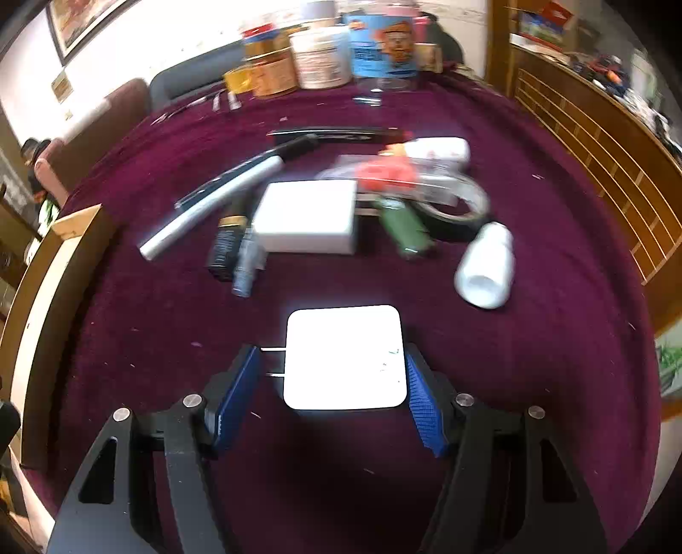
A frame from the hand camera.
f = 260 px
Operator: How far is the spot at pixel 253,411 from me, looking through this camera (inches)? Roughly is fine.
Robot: about 5 inches
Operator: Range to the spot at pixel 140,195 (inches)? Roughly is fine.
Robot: about 10 inches
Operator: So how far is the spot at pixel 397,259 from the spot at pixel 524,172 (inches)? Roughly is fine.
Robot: about 7 inches
